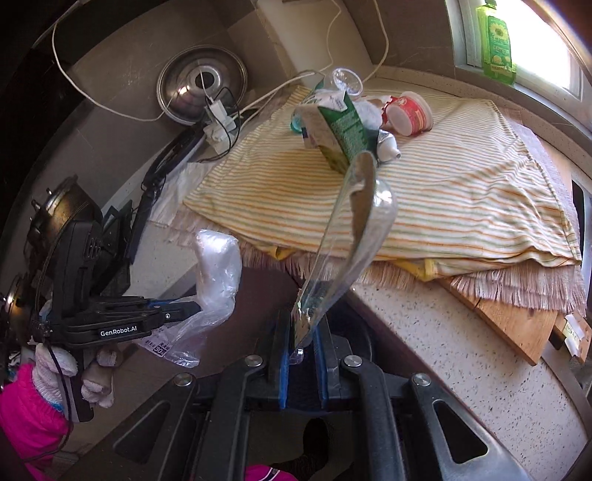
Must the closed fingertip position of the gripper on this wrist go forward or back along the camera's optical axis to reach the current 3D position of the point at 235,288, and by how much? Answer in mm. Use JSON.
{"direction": "forward", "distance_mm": 101}

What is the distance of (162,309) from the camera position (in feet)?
0.61

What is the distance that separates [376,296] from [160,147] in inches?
31.33

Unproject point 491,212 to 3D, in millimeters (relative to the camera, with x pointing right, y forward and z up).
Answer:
(202, 170, 47)

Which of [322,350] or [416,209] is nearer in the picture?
[322,350]

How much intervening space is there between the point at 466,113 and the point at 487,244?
332 mm

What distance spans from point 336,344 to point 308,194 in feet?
0.75

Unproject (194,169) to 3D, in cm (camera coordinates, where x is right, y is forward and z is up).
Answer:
(-25.0, 47.5, 20.9)

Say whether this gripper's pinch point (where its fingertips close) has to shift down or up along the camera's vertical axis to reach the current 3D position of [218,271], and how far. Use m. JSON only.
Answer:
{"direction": "up", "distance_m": 0.022}

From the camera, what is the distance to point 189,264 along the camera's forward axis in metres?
0.31

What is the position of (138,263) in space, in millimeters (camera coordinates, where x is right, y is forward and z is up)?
(-313, 365, -13)

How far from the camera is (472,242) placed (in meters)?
0.16

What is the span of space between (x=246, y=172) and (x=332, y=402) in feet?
1.21

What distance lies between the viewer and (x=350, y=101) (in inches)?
7.72

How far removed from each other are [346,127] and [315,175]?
99 mm

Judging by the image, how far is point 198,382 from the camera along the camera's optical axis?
65 mm

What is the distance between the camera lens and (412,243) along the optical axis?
19.2cm

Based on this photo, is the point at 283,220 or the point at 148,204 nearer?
the point at 283,220

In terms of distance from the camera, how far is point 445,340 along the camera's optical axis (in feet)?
0.52

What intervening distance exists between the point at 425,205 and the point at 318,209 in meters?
0.12

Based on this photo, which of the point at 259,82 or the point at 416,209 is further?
the point at 259,82

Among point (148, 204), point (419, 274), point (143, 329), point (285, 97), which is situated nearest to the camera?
point (143, 329)

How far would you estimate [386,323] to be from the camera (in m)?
0.19

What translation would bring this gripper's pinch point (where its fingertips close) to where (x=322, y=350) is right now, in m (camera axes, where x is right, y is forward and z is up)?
(0.008, -0.046, 0.000)

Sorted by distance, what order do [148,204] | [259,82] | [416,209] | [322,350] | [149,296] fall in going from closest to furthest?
[322,350], [416,209], [149,296], [148,204], [259,82]

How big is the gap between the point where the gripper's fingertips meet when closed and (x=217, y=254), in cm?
11.6

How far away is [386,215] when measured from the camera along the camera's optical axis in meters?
0.06
